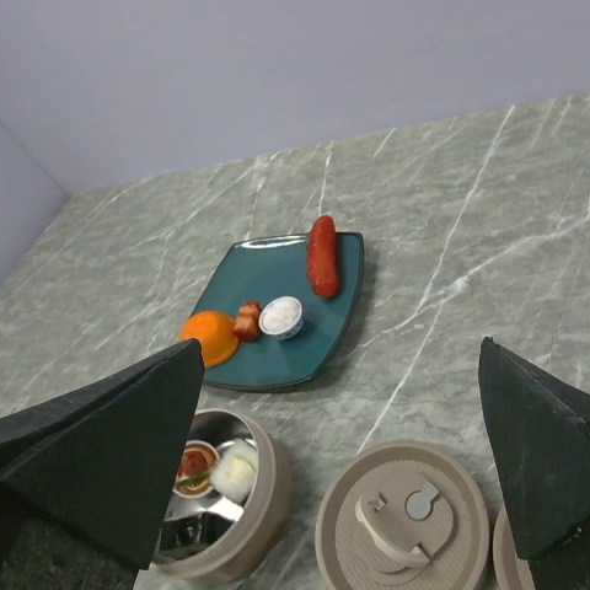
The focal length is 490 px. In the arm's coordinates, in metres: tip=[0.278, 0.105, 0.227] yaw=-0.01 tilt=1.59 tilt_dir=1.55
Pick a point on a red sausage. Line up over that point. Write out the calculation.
Red sausage: pixel (322, 242)
Going straight down, the gripper lands at: (472, 530)
Offset right in the image ≈ -0.102 m
Offset up in the image ≈ 0.267 m
Image right, in the arm's axes = (cos(yaw), sin(yaw)) = (cos(-0.01), sin(-0.01)) = (1.000, -0.010)
Image up, in the arm's axes = (-sin(yaw), cos(yaw)) = (0.010, 1.000)
Move = offset right × image right + offset up × image up = -0.102 × (1.000, -0.010) + 0.267 × (0.010, 1.000) = (-0.099, 0.268) m
Goal = tip + move = (0.278, 0.105) + (-0.099, 0.268) = (0.179, 0.373) m
Distance to move = √((-0.099)² + 0.268²) = 0.286 m
Already lined up (within 0.02 m)? 0.286 ≥ 0.02, so no
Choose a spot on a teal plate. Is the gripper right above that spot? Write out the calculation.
Teal plate: pixel (264, 269)
Going straight down, the gripper lands at: (472, 530)
Offset right in the image ≈ -0.182 m
Offset up in the image ≈ 0.280 m
Image right, in the arm's axes = (cos(yaw), sin(yaw)) = (cos(-0.01), sin(-0.01)) = (1.000, -0.010)
Image up, in the arm's axes = (-sin(yaw), cos(yaw)) = (0.010, 1.000)
Move = offset right × image right + offset up × image up = -0.182 × (1.000, -0.010) + 0.280 × (0.010, 1.000) = (-0.179, 0.282) m
Goal = tip + move = (0.278, 0.105) + (-0.179, 0.282) = (0.099, 0.387) m
Distance to move = √((-0.179)² + 0.282²) = 0.334 m
Lined up (within 0.02 m)? 0.334 ≥ 0.02, so no
